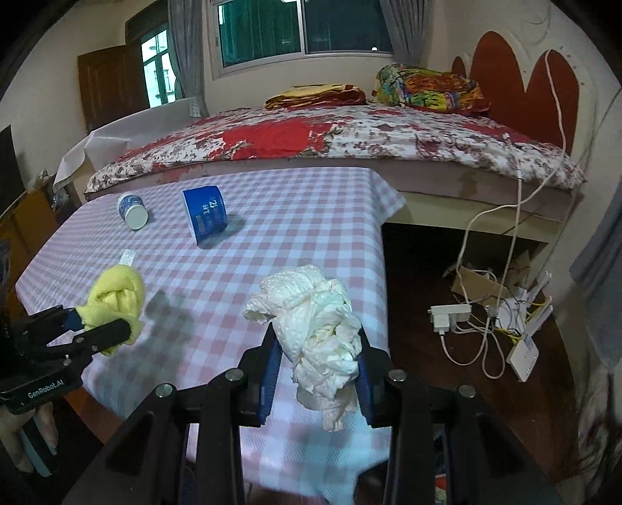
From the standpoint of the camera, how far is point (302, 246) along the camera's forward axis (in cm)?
29.3

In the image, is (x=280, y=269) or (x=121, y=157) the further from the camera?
(x=121, y=157)

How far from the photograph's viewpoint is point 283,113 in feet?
2.720

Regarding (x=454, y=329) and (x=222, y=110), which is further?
(x=222, y=110)

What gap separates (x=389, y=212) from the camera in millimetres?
516

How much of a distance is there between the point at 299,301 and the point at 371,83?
219.5cm

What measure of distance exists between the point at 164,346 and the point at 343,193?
34.3 centimetres

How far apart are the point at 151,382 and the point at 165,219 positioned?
1.169 ft

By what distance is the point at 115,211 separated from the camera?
51.8 cm

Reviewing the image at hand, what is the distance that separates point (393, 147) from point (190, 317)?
50.7cm

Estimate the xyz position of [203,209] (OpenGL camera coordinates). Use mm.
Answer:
(-145, 78, -286)

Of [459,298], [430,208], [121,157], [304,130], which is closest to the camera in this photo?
[304,130]

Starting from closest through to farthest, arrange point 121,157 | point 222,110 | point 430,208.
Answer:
point 430,208 → point 121,157 → point 222,110

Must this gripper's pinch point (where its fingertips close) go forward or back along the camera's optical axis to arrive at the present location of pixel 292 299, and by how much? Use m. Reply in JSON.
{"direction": "back", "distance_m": 0.019}

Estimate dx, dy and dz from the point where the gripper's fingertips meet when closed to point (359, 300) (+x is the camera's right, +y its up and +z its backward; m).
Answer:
(0.041, 0.006, -0.091)

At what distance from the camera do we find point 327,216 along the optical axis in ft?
1.104

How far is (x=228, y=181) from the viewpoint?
1.653 feet

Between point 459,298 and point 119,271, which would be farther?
point 459,298

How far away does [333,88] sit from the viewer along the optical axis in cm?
89.9

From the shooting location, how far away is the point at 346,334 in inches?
3.87

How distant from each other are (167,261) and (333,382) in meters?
0.317

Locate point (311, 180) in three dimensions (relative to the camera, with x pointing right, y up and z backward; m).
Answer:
(-0.003, 0.172, -0.446)

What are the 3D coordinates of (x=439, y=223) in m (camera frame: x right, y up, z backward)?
(0.349, 0.124, -0.591)

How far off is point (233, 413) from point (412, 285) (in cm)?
82.1

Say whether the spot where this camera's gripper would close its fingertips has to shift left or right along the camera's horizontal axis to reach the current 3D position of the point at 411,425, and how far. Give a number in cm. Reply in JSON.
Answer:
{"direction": "right", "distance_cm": 2.6}

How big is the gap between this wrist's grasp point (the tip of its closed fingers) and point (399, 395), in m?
0.067

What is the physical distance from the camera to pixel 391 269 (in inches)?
33.89
